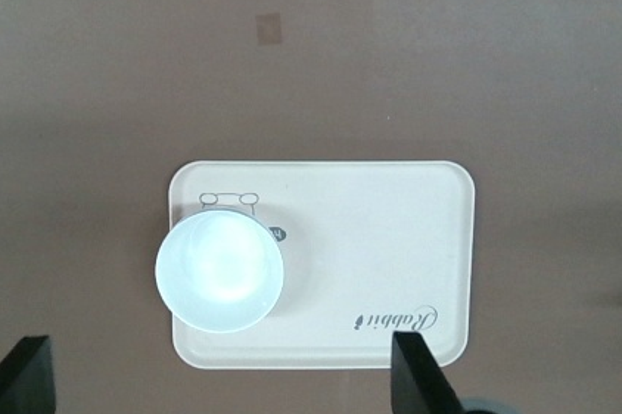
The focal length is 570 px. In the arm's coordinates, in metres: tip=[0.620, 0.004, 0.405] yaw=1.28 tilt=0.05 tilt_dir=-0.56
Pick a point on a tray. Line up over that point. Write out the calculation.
Tray: at (388, 240)
Spot straight below the gripper: (256, 134)
Error right in the picture ≈ 0.133 m
Error up in the picture ≈ -0.112 m
Picture right, in the arm's axes = (cos(yaw), sin(yaw)) = (cos(1.28), sin(1.28)) = (0.287, 0.958)
Picture up, in the arm's axes = (-sin(yaw), cos(yaw)) = (-0.958, 0.287)
Move = error right · picture right + error up · picture up = 0.133 · (0.287, 0.958) + (-0.112) · (-0.958, 0.287) = (0.145, 0.095) m
New position = tip + move = (0.620, 0.004) + (0.145, 0.095) = (0.765, 0.099) m
Length of the move = √(0.145² + 0.095²) = 0.173 m
Lined up before the move (within 0.02 m)? 0.173 ≥ 0.02, so no
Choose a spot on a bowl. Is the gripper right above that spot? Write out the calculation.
Bowl: at (217, 271)
Spot straight below the gripper: (256, 134)
Error right in the picture ≈ -0.041 m
Error up in the picture ≈ -0.135 m
Picture right, in the arm's axes = (cos(yaw), sin(yaw)) = (cos(1.28), sin(1.28)) = (0.287, 0.958)
Picture up, in the arm's axes = (-sin(yaw), cos(yaw)) = (-0.958, 0.287)
Move = error right · picture right + error up · picture up = -0.041 · (0.287, 0.958) + (-0.135) · (-0.958, 0.287) = (0.118, -0.078) m
New position = tip + move = (0.620, 0.004) + (0.118, -0.078) = (0.738, -0.074) m
Length of the move = √(0.118² + (-0.078)²) = 0.141 m
Lined up (within 0.02 m)? 0.141 ≥ 0.02, so no
